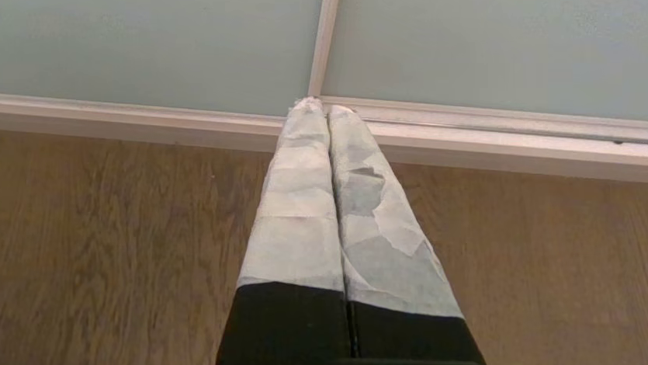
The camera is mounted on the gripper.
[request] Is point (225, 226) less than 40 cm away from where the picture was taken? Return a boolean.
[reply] False
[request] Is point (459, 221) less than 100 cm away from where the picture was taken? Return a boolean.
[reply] True
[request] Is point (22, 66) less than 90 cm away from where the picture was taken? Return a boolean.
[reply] True
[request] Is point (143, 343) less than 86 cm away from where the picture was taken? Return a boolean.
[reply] True
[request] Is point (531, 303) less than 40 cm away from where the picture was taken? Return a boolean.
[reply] False
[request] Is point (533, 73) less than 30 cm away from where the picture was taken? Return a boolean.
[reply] False
